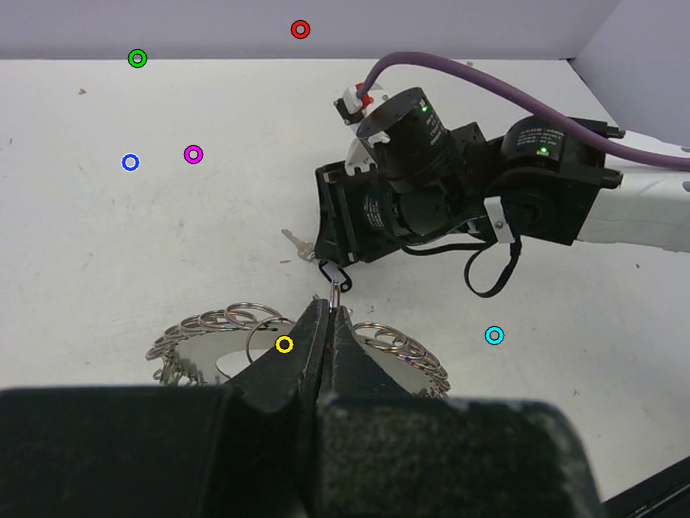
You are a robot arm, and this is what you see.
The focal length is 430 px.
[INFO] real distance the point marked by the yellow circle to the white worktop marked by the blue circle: 18.9 inches
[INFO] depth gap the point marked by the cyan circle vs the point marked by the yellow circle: 16.0 inches
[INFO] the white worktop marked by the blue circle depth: 19.6 inches
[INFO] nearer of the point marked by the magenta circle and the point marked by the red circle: the point marked by the magenta circle
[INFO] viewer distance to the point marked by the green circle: 22.9 inches
